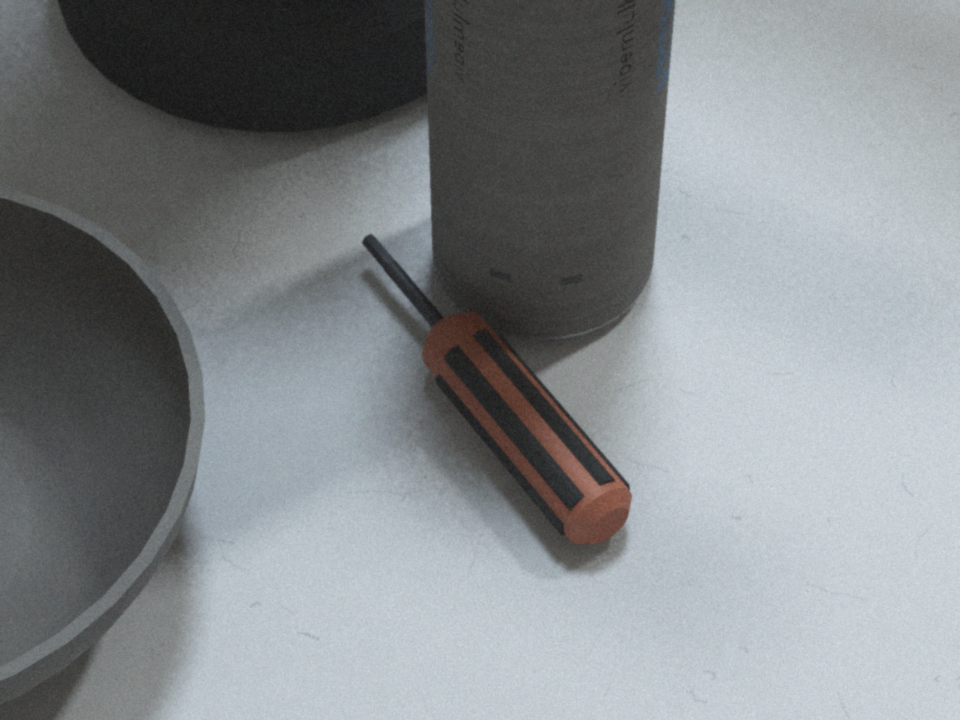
estimated depth of the screwdriver at pixel (518, 418): 0.54m
nearer to lens (the spot at (140, 6) / the spot at (471, 103)): The spot at (471, 103)
the spot at (140, 6) to the screwdriver at pixel (518, 418) straight line: 0.14m
the spot at (471, 103) to the spot at (461, 397) dist: 0.07m
the spot at (594, 233) depth (from camera): 0.54m
depth of the spot at (461, 397): 0.55m
the spot at (948, 647) distance from viewpoint: 0.52m
the spot at (166, 245) depth value: 0.59m
